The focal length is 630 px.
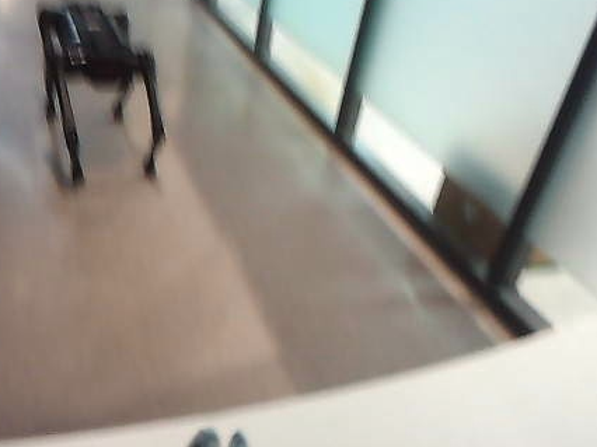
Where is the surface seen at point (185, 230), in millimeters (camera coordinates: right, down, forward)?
(-339, 21, 1900)

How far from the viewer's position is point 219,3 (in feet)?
12.210

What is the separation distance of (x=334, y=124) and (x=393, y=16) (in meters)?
0.563

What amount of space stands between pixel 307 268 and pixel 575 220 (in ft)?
2.367

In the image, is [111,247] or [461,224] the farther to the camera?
[461,224]

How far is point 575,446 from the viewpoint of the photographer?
1.646 ft

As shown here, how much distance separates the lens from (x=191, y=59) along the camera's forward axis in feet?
10.204

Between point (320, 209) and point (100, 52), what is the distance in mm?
859

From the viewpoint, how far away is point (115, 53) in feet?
6.133

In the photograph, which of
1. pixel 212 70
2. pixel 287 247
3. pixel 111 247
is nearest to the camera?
pixel 111 247

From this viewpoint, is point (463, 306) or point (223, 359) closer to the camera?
point (223, 359)

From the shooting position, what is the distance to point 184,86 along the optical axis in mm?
2824

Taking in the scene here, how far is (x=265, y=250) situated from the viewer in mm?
1896

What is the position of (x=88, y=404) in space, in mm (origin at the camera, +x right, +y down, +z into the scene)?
(-432, 372, 1317)

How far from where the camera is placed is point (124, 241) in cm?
179.5

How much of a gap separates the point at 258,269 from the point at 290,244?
0.176 metres

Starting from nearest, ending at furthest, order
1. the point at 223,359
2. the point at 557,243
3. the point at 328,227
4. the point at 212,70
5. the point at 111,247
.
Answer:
1. the point at 223,359
2. the point at 557,243
3. the point at 111,247
4. the point at 328,227
5. the point at 212,70

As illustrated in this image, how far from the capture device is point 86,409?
130.5 centimetres

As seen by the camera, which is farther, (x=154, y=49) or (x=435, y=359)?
(x=154, y=49)

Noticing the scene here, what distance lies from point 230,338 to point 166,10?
2708mm

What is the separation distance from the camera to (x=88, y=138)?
225.8cm

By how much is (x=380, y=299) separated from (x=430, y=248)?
37.0 cm

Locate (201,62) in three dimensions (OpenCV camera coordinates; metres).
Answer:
(-0.483, -0.799, 3.118)
